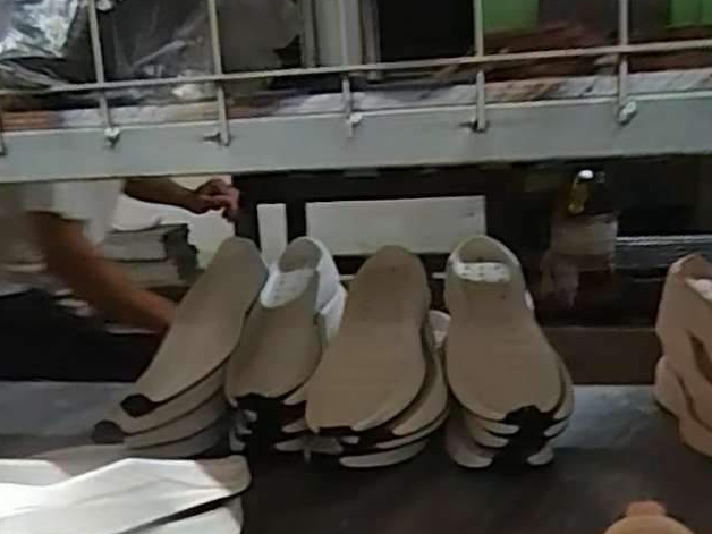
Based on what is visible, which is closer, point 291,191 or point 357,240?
point 291,191

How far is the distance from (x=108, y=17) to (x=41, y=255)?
1.106 metres

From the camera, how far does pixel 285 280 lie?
3.405 ft

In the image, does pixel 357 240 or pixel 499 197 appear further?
pixel 357 240

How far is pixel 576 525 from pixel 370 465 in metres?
0.228

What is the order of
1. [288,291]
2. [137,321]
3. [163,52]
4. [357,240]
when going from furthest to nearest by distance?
[357,240], [137,321], [288,291], [163,52]

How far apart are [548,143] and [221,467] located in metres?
0.394

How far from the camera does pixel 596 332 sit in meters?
1.662

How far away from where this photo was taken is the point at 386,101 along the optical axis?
408 millimetres

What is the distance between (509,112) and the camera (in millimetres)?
392

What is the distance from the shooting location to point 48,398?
46.88 inches

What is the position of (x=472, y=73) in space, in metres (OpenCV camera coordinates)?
(0.056, -0.094, 0.393)

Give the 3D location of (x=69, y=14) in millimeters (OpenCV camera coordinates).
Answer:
(-150, -132, 434)

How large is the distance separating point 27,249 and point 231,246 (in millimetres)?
619

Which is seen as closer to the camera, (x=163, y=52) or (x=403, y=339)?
(x=163, y=52)

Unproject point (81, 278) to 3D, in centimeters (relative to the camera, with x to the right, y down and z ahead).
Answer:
(-49.1, 2.1, 147.4)

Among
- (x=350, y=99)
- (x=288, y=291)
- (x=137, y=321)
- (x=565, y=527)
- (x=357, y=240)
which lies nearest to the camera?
(x=350, y=99)

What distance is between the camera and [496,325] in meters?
0.896

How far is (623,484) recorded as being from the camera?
2.533 feet

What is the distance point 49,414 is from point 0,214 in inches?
16.90

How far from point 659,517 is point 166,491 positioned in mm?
392

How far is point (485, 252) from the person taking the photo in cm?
99.2

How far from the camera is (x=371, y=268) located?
1015 mm
